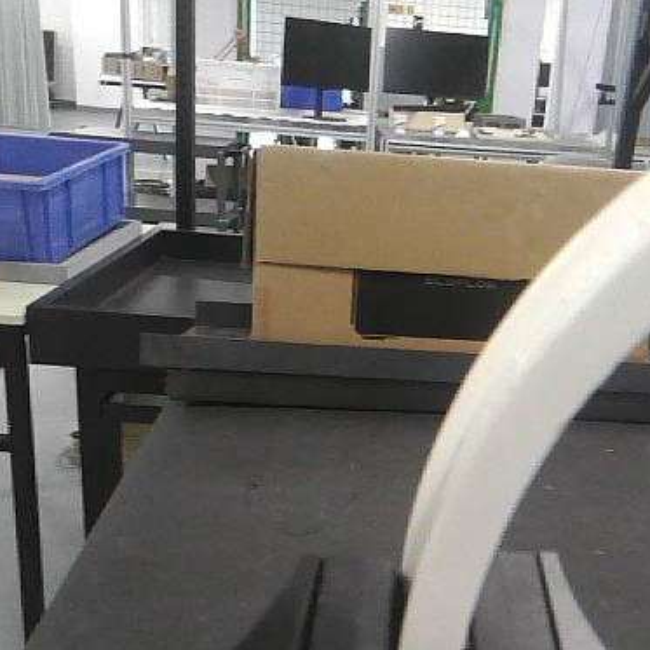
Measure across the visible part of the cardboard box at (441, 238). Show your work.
Actual size ≈ 20.7 cm
Edge pixels: (434, 348), (447, 158)
Size in the image = √((447 - 434)² + (348 - 158)²) = 190 px
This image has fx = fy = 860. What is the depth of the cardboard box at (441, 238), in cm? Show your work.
Distance from the camera = focal length × actual size / size in the image = 860 × 20.7 / 190 = 93.7 cm
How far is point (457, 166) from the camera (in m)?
0.908
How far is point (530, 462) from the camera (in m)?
0.086
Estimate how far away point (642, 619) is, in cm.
65.1
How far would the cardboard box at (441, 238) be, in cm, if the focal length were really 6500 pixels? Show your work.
Distance from the camera = focal length × actual size / size in the image = 6500 × 20.7 / 190 = 708.2 cm
